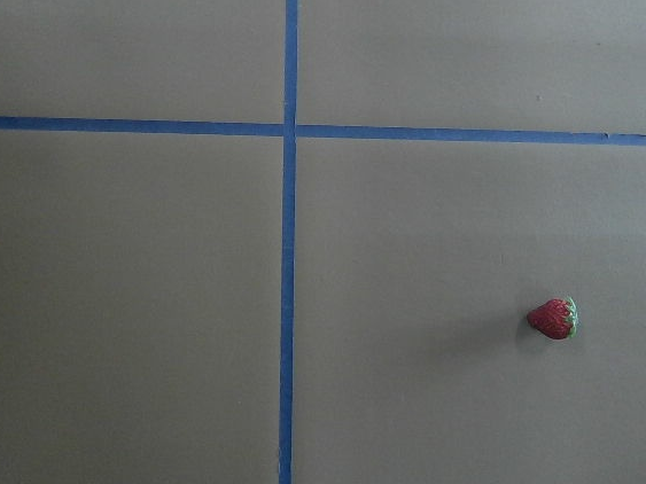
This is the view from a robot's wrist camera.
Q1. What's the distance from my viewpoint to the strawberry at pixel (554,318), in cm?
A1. 41.1

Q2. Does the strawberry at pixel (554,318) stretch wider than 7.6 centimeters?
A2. no

